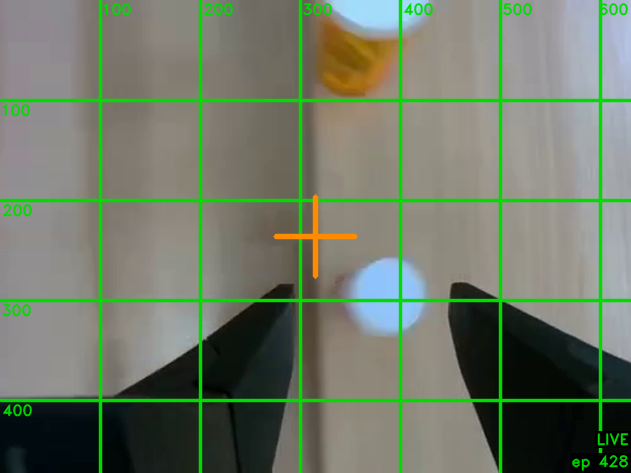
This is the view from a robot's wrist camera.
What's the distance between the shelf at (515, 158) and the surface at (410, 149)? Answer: about 2.3 inches
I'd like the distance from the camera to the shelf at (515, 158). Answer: about 8.8 inches
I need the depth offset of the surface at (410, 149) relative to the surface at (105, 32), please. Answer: about -1.6 inches
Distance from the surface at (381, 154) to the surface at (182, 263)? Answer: about 5.0 inches
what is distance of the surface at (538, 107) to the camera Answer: about 9.0 inches
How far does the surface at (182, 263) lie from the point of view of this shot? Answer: about 9.8 inches
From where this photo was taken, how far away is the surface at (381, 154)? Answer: about 8.6 inches
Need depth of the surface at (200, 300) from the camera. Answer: about 9.7 inches
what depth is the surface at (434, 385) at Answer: about 8.2 inches
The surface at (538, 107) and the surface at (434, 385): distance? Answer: about 6.3 inches
